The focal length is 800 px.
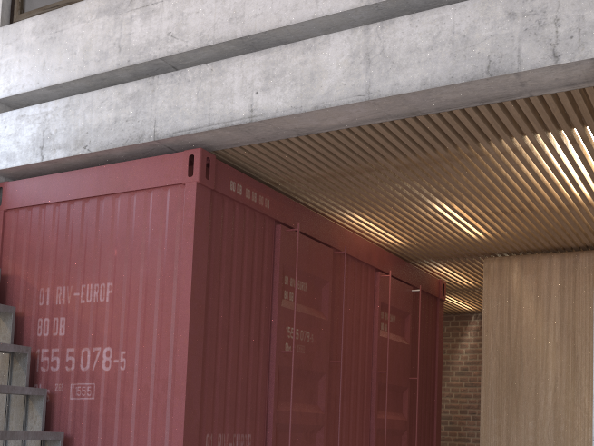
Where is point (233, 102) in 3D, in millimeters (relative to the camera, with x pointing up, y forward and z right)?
(730, 5093, -394)

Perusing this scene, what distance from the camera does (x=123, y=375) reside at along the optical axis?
17.0 ft

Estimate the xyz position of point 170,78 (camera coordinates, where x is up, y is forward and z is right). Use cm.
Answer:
(92, 540, -83)

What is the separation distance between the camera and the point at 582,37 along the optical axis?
4.10 meters

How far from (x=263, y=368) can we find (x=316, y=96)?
6.73ft

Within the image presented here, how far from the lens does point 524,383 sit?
759cm

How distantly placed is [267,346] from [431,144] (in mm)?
1842

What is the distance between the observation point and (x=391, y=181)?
6.04m

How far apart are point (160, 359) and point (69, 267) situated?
109 cm

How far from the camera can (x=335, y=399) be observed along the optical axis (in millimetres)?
6736

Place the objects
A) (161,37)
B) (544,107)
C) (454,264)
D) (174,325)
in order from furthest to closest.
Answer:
(454,264), (161,37), (174,325), (544,107)

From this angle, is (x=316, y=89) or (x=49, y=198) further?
(x=49, y=198)

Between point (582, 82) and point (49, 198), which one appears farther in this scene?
point (49, 198)

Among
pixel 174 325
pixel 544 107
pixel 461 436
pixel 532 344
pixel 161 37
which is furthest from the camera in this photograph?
pixel 461 436

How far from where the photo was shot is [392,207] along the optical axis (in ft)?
21.9

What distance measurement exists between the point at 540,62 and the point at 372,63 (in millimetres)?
934

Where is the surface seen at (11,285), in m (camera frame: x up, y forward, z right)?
(-0.46, 5.91, -2.14)

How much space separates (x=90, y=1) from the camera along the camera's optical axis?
5.95 meters

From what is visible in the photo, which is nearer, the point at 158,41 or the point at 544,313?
the point at 158,41

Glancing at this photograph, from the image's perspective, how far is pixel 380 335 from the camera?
7594 millimetres

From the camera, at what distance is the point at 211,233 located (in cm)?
537

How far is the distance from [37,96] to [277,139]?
208 cm

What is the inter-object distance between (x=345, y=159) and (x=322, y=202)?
1071 mm
